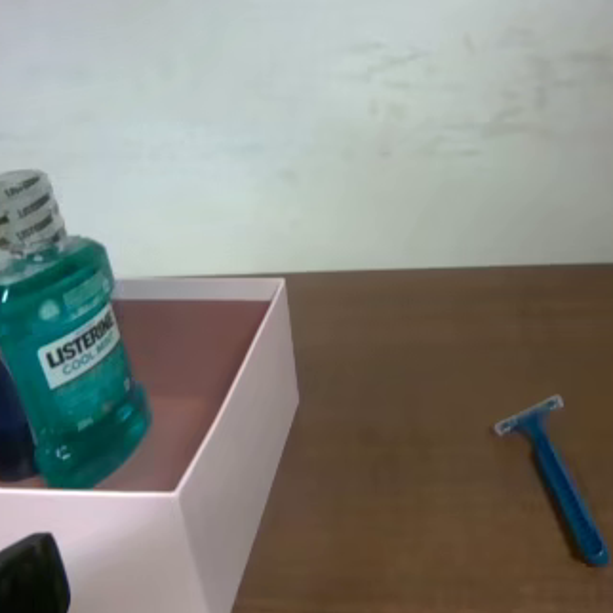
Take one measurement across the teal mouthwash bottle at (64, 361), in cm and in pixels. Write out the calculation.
Actual span ≈ 17.5 cm
Opposite edges: (8, 174), (100, 480)
Apparent span = √((100 − 8)² + (480 − 174)²) = 320 px
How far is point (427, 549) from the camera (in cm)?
31.1
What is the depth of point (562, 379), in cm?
44.2
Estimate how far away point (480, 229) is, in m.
0.611
